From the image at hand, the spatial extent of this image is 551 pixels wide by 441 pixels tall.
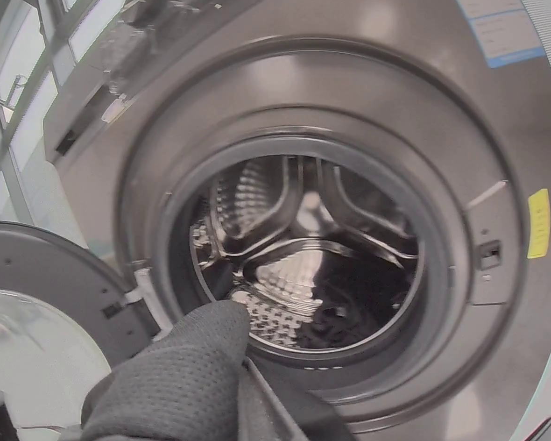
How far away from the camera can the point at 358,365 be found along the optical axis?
28.0cm

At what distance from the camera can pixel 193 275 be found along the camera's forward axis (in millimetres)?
333

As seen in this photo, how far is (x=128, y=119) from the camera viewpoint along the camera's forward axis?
21.5 centimetres

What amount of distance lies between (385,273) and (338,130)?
15.49 inches

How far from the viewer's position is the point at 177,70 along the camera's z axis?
18.6 cm

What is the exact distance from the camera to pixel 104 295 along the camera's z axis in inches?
9.48

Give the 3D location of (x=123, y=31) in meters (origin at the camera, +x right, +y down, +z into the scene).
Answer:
(-0.144, -0.202, 0.179)

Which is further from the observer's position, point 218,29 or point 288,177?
point 288,177

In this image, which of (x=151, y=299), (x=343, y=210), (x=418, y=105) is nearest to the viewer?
(x=418, y=105)

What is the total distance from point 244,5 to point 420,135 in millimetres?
165

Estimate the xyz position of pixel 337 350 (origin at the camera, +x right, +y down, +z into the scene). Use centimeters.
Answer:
(9.5, 18.0, 32.3)

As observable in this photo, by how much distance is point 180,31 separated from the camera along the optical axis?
170mm

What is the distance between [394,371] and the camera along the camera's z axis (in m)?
0.223

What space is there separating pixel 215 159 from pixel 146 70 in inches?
4.52

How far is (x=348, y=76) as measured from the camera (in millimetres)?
165

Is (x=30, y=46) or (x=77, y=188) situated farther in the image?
(x=30, y=46)

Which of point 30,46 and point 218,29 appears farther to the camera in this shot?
point 30,46

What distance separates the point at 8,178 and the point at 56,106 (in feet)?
8.871

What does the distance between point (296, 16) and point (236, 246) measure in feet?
1.625

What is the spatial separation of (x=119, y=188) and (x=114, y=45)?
0.547 ft

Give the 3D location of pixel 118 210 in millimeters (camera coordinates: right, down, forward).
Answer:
(-196, -14, 265)

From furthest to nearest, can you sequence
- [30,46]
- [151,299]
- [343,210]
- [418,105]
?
[30,46]
[343,210]
[151,299]
[418,105]

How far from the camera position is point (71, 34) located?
968 mm
